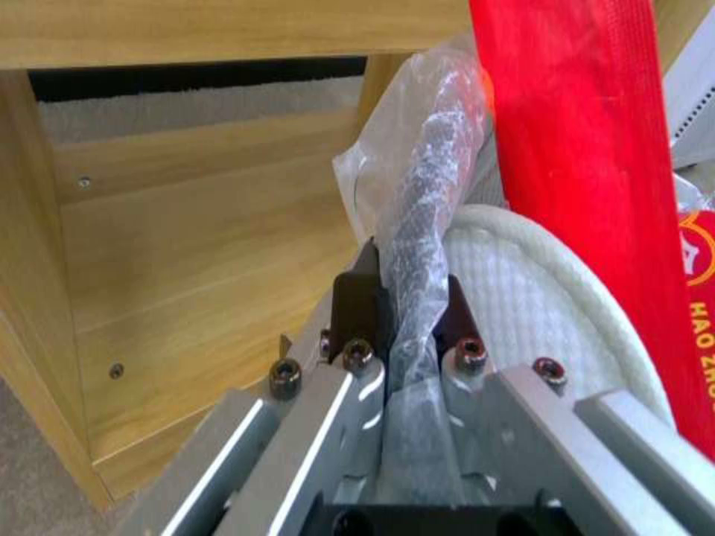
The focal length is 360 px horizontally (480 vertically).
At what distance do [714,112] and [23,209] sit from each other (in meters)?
1.59

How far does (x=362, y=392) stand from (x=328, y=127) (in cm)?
65.9

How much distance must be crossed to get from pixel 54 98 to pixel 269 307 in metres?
0.60

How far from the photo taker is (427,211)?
0.13 m

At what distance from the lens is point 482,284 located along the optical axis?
0.530 feet

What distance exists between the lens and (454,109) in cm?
14.7

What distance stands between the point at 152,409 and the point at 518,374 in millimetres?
385

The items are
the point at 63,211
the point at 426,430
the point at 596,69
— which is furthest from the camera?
the point at 63,211

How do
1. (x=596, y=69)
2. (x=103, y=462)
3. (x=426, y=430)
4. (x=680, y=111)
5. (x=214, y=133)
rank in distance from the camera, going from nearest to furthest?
(x=426, y=430)
(x=596, y=69)
(x=103, y=462)
(x=214, y=133)
(x=680, y=111)

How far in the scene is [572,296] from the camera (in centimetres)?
15.3

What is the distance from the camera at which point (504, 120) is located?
0.19 metres

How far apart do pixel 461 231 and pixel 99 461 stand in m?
0.36

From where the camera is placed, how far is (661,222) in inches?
6.07

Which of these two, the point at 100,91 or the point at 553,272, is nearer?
the point at 553,272

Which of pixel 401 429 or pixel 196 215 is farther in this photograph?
pixel 196 215

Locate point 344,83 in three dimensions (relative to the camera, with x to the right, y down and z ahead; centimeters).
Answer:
(-3.1, -38.8, 100.3)

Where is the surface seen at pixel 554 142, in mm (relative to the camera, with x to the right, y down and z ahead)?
(97, -47, 176)

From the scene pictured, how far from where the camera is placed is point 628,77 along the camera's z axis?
0.484ft

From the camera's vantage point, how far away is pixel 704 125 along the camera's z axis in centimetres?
110.2

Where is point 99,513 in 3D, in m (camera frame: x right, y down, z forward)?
(-0.276, 0.197, 0.388)

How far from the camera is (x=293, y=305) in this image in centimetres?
47.4

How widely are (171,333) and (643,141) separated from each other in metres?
0.43

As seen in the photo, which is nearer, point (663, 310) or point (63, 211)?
point (663, 310)
